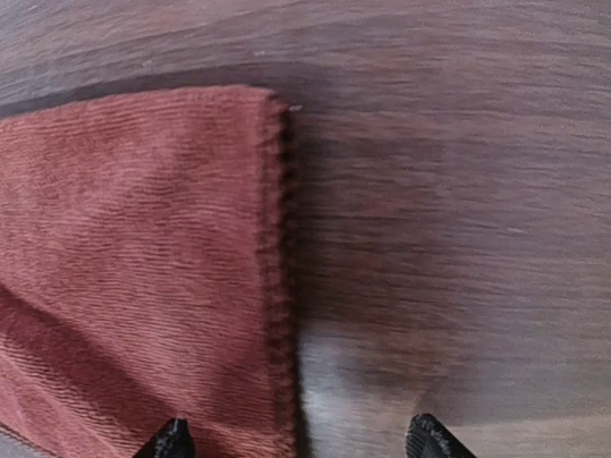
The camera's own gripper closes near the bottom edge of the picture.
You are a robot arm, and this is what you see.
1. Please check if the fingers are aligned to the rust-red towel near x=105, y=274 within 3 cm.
No.
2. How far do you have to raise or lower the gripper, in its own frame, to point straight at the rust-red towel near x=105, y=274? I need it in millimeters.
The gripper should go 35 mm up.
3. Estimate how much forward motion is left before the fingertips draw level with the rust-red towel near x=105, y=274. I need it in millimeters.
About 26 mm, forward only.
